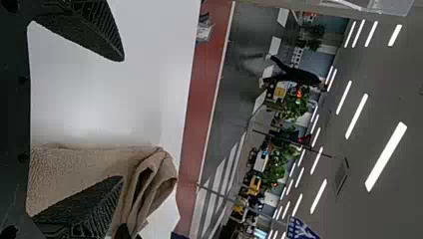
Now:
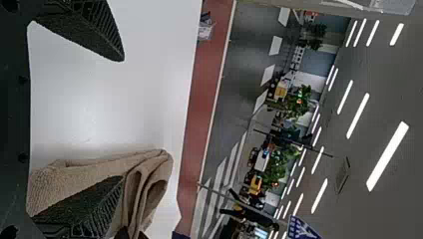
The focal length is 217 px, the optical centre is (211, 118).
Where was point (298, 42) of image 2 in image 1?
[297, 42]
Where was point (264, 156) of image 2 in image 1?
[263, 157]
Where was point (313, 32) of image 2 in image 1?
[312, 32]
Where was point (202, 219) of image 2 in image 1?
[201, 219]
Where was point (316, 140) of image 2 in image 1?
[315, 141]
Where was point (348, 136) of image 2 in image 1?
[347, 137]
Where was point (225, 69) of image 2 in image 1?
[225, 69]
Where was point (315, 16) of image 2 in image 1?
[314, 17]
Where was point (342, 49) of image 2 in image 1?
[341, 49]
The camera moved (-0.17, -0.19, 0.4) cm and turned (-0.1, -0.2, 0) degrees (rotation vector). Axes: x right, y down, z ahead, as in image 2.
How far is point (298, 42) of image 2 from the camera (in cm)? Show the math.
In image 1: (297, 42)
Lens distortion: small
Corrected for the turn = (297, 42) rotated by (0.1, 0.2, 0) degrees = (298, 41)
Parallax in y = 41 - 42 = -1 px, too small to triangulate
Depth ≈ 1053.6 cm
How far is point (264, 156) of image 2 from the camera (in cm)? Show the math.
In image 1: (263, 157)
Lens distortion: small
Corrected for the turn = (263, 157) rotated by (0.1, 0.2, 0) degrees = (264, 157)
Parallax in y = 157 - 156 = 1 px, too small to triangulate
Depth ≈ 777.9 cm
